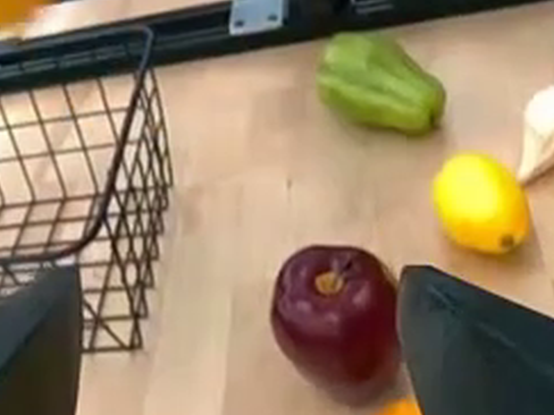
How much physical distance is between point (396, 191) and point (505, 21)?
0.221 metres

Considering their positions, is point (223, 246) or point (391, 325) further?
point (223, 246)

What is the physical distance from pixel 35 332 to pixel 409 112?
484mm

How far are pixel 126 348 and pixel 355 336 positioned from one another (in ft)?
0.555

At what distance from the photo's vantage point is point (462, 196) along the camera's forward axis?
449mm

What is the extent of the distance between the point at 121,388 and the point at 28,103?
374 mm

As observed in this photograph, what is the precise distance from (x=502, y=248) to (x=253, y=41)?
34.0 centimetres

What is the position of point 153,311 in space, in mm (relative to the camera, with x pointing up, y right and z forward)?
(-69, -83, 481)

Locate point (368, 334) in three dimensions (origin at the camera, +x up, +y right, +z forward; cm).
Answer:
(-6.0, 4.2, 36.1)

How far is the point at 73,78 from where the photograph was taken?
2.354ft

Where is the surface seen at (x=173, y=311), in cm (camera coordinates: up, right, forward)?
(-6.8, -6.8, 47.7)

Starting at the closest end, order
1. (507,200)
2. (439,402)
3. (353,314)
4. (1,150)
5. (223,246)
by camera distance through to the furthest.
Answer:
(439,402), (353,314), (507,200), (223,246), (1,150)

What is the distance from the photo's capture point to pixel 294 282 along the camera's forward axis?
0.375 meters

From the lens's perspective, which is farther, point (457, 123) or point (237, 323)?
point (457, 123)

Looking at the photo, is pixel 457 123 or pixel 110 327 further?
pixel 457 123

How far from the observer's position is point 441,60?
0.626 metres

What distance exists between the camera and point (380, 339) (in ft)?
1.196

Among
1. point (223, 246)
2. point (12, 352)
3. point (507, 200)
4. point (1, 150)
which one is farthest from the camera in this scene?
point (1, 150)

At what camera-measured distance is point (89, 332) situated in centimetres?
47.5

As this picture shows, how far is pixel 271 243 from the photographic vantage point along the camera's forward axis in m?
0.507

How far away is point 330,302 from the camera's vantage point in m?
0.363

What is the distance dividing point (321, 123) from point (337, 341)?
268mm

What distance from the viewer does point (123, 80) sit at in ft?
2.308
